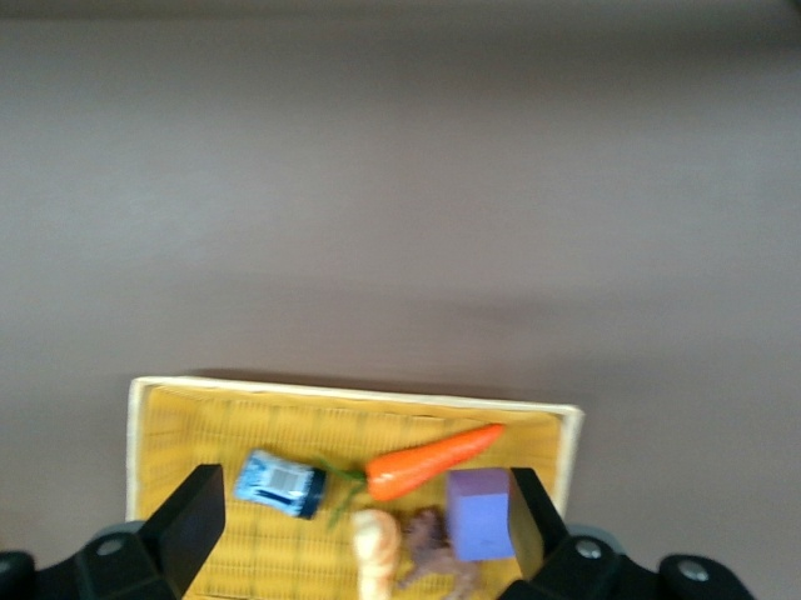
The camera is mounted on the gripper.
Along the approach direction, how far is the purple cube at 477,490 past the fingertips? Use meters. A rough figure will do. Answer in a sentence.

The approach-axis offset between the TCP and the purple cube at 477,490 is 0.27 meters.

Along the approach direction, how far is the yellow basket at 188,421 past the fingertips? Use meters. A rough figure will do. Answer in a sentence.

The approach-axis offset between the TCP and the yellow basket at 188,421 is 0.29 meters.

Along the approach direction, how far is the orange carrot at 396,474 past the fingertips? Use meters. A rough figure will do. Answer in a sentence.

The approach-axis offset between the TCP and the orange carrot at 396,474 is 0.28 meters.

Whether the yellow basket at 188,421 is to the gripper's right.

no

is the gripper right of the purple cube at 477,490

no

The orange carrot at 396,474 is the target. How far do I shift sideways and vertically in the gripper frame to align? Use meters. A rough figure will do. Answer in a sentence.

In gripper coordinates, pointing the fingers straight at the orange carrot at 396,474 calls for a shift of 0.01 meters to the right and 0.14 meters down.

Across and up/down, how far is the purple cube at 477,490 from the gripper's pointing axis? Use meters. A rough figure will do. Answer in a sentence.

To center the purple cube at 477,490 on the tool axis, the gripper moves 0.08 meters to the right and 0.15 meters down.

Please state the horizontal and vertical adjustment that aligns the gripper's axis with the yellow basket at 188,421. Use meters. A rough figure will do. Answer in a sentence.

The in-plane displacement from the gripper axis to the yellow basket at 188,421 amounts to 0.19 meters to the left and 0.09 meters down.

